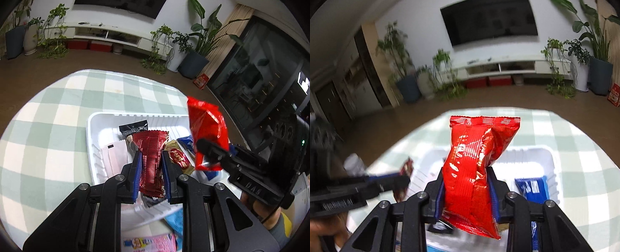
**Question:** Is the bright red puffy packet located at (474, 168) or is the blue pack located at (533, 187) the farther one from the camera? Use a full sentence.
**Answer:** In this photo, of the bright red puffy packet located at (474, 168) and the blue pack located at (533, 187), the more distant one is the blue pack.

**Question:** How far is pixel (408, 128) from where the picture was taken (cm)? Use a full sentence.
**Answer:** Pixel (408, 128) appears at a camera distance of 160.3 cm.

**Question:** how far between pixel (408, 128) and the blue pack located at (533, 187)
Give it in cm. Use a full sentence.
**Answer:** Measured point to point, pixel (408, 128) and the blue pack located at (533, 187) are 167.6 cm apart.

**Question:** What's the depth to pixel (452, 173) (cm)? Use a full sentence.
**Answer:** The camera sees pixel (452, 173) at a depth of 8.4 cm.

**Question:** Does the gap between the lens and pixel (387, 202) exceed 3 cm? Return a boolean.
**Answer:** True

**Question:** Please tell me the depth of pixel (387, 53) as seen from the camera. Give it in cm. Use a full sentence.
**Answer:** By my estimate, pixel (387, 53) is 198.8 cm from the camera.

